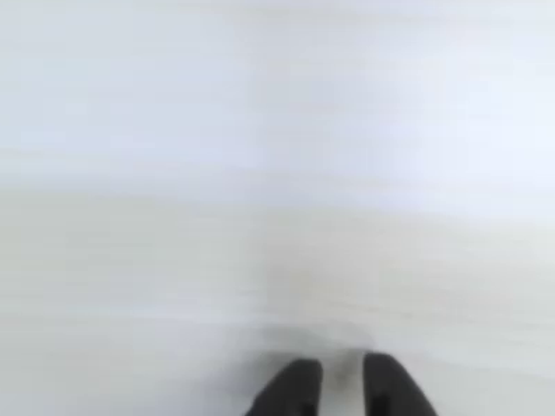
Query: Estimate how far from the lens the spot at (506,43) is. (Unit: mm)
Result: 134 mm
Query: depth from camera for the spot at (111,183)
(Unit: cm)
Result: 13.8 cm
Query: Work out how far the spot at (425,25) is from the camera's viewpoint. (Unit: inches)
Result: 5.3 in
